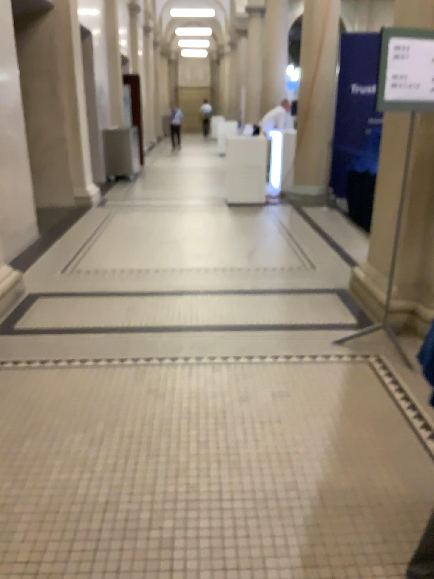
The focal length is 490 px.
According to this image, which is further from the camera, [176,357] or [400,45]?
[176,357]

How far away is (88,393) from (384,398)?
156 cm

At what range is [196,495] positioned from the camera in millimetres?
1920

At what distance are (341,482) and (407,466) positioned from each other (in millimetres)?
310

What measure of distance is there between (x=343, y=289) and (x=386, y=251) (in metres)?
0.89

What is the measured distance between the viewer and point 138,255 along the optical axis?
4.95m

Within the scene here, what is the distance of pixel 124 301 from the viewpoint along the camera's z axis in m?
3.87

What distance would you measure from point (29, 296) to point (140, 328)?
112cm

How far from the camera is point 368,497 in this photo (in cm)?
191

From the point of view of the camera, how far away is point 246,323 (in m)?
3.46

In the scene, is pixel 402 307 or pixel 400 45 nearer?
pixel 400 45

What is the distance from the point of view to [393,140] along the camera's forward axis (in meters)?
2.82

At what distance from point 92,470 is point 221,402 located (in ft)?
2.43

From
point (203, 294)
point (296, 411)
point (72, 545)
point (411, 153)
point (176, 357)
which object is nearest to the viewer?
point (72, 545)

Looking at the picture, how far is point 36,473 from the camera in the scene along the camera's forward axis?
2043 mm

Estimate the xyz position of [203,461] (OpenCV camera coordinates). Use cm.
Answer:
(-5, 77, 210)

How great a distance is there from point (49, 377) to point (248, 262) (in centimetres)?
247

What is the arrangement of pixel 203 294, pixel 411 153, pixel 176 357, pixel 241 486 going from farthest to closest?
pixel 203 294, pixel 176 357, pixel 411 153, pixel 241 486

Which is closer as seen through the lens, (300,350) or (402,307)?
(300,350)

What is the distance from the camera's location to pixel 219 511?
6.06 feet

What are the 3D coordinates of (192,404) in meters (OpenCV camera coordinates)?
(-0.12, 0.62, 2.51)

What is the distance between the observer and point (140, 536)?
174cm

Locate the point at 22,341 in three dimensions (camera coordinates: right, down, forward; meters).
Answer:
(-1.26, 0.38, 3.18)
